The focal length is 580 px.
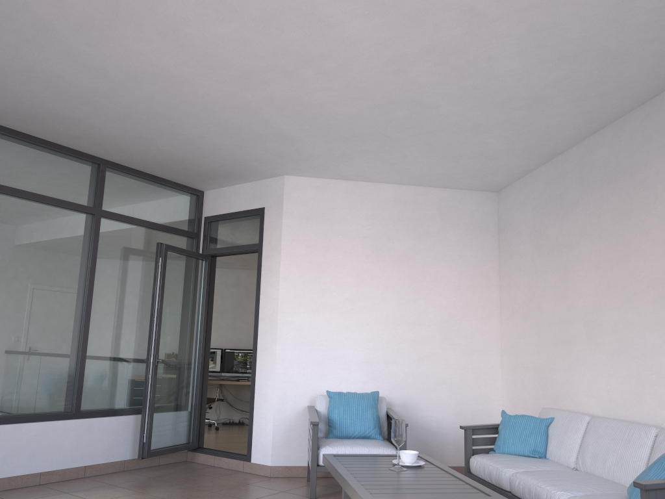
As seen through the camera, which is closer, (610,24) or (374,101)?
(610,24)

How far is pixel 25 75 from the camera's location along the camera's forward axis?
3.85 m

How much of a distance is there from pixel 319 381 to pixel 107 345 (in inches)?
79.8

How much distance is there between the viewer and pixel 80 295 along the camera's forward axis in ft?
17.1

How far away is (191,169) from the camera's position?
5755 mm

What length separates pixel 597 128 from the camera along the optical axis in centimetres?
443

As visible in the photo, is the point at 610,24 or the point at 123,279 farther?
the point at 123,279

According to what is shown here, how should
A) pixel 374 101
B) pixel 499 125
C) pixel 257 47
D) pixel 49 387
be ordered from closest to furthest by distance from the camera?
1. pixel 257 47
2. pixel 374 101
3. pixel 499 125
4. pixel 49 387

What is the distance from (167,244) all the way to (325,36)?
3.08m

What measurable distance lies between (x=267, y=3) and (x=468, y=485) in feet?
8.97

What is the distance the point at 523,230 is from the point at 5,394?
477 cm

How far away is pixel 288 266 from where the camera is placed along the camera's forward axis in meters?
5.68

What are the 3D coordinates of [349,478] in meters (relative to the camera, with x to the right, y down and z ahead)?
(0.09, 1.23, 3.10)

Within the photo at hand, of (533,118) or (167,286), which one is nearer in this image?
(533,118)

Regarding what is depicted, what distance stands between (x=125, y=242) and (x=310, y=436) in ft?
8.47

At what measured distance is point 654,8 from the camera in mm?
2920

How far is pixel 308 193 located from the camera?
584 centimetres

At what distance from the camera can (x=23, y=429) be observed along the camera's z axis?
15.3ft

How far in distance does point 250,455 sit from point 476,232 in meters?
3.19

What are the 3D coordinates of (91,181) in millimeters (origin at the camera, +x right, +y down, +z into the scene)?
(-2259, -637, 5407)

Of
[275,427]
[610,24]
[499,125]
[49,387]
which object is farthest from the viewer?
[275,427]

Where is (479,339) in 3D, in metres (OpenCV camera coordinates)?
(1.50, 0.92, 5.87)

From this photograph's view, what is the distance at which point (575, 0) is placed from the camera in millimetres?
2873
